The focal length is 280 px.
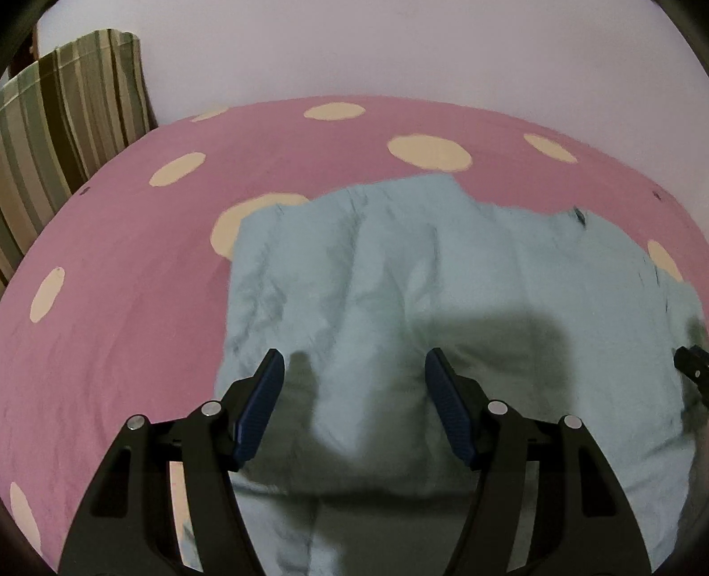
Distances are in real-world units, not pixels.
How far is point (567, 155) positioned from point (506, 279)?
0.419 meters

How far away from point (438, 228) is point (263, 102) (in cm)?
59.4

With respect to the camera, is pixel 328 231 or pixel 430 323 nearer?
pixel 430 323

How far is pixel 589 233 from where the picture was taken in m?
0.203

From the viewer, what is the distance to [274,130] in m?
0.389

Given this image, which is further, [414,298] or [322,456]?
[414,298]

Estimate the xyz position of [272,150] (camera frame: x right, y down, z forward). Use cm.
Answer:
(-11.5, -19.3, 34.2)

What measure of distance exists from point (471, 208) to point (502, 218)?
3.3 centimetres

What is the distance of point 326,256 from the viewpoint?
164mm

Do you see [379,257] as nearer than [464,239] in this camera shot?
Yes

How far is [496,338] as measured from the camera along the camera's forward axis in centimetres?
13.9

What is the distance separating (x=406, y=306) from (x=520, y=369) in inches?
3.02

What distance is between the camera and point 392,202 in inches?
8.02

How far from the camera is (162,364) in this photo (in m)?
0.158

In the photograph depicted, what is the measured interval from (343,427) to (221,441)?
6.4 cm

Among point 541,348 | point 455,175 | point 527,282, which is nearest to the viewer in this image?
point 541,348

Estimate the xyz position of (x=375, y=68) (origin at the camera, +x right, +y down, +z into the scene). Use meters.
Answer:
(0.045, -0.474, 0.455)

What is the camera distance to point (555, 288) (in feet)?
0.550

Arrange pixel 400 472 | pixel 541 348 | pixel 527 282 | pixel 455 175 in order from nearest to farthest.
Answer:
pixel 400 472, pixel 541 348, pixel 527 282, pixel 455 175

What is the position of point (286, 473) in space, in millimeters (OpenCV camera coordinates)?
(-31, 83, 100)

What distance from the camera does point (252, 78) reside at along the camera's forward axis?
1.654 ft

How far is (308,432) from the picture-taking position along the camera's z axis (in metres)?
0.112

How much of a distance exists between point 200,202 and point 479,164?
34.5 centimetres
